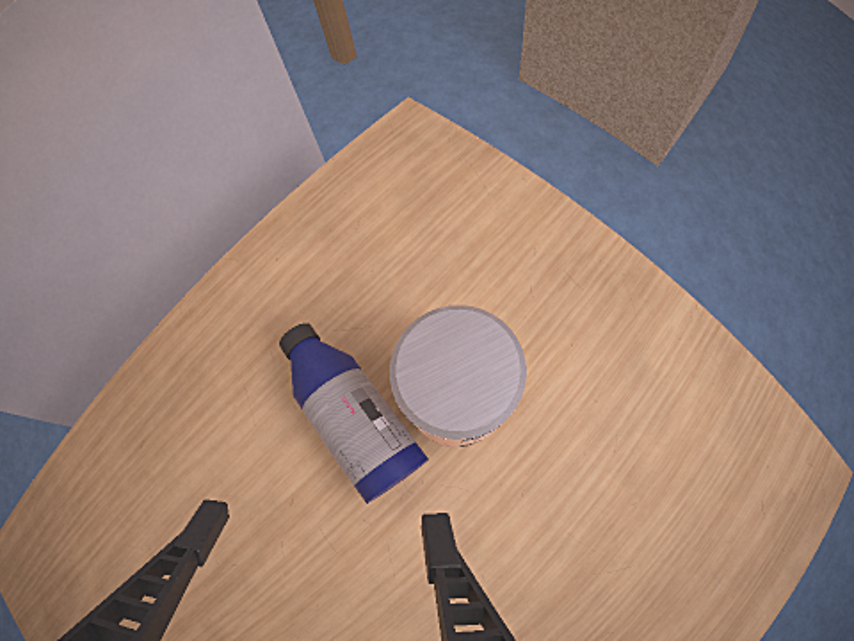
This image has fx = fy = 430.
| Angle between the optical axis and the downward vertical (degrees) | 19 degrees |
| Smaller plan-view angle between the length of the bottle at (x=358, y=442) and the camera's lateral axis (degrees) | 52 degrees |
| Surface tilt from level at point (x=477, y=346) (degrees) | 0 degrees |
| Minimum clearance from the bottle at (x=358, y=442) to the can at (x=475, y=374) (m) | 0.007 m |
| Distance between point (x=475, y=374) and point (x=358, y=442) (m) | 0.098 m |
